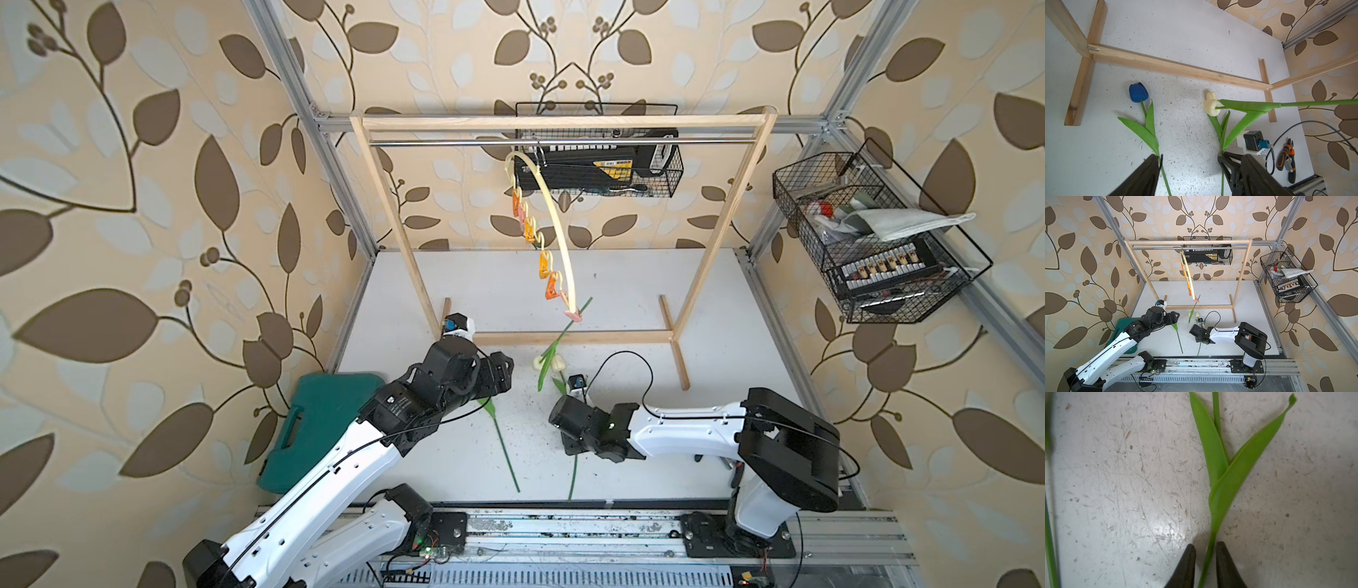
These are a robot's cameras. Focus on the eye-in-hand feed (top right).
(1) how much left or right till im lined up with the cream tulip located at (1216, 125)
Roughly is fine. Answer in a sentence.
Solution: Measured left/right from the fingertips, the cream tulip located at (1216, 125) sits 4 centimetres to the right.
(2) Is the cream tulip located at (1216, 125) still farther away than 44 centimetres along the line the tool tip is pointing?
Solution: No.
(3) Exercise: find the lateral displacement from the fingertips to the blue tulip located at (1138, 92). Roughly is fine. Answer in a sentence.
Solution: The sideways correction needed to align the end effector with the blue tulip located at (1138, 92) is 14 centimetres to the left.
